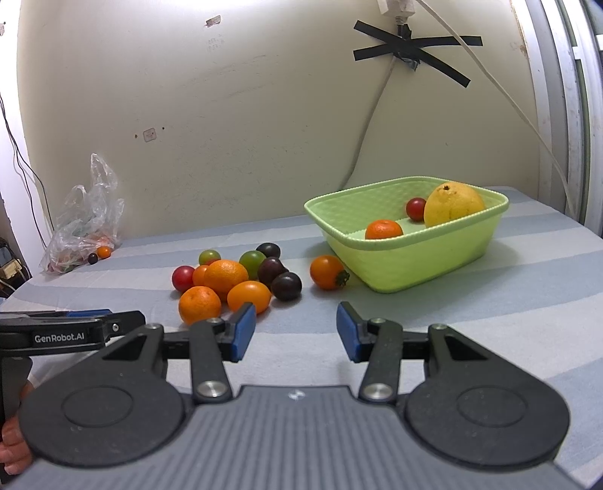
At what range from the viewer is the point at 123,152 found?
516 mm

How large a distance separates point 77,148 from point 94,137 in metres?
0.080

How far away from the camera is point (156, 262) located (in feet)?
1.336

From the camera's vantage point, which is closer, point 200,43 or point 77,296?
point 77,296

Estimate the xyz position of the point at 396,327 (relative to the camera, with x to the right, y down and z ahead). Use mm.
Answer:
(37, 31, 93)

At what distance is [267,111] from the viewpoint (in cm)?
43.7

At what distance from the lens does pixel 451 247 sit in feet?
0.637

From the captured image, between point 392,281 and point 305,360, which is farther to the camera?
point 392,281

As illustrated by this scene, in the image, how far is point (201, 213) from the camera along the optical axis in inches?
21.35

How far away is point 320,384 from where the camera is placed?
149mm

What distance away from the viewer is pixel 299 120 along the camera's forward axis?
17.11 inches

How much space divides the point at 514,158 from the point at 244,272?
19.53 inches

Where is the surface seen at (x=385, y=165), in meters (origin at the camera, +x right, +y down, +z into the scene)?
(0.150, -0.128, 0.440)

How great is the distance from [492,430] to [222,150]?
51.9 cm

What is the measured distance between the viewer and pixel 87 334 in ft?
0.459

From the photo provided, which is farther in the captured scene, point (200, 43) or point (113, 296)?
point (200, 43)

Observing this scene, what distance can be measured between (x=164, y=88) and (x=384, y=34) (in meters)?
0.410
